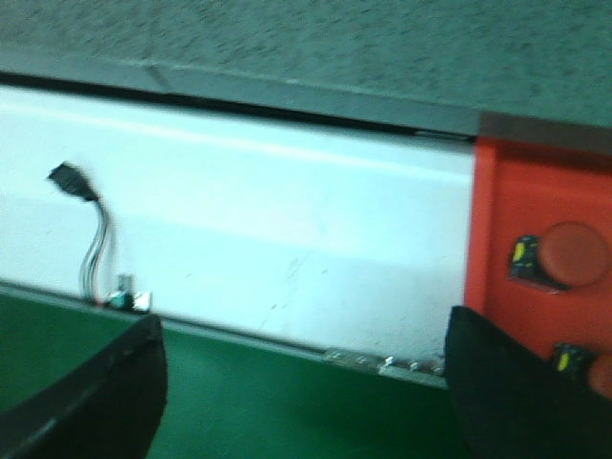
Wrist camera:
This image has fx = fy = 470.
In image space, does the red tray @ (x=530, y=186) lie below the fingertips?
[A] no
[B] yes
[A]
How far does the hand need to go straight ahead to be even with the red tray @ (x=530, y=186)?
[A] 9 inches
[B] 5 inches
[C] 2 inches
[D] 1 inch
[A]
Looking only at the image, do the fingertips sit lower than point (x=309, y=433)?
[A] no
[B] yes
[A]
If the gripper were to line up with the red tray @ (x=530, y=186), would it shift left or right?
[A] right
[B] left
[A]
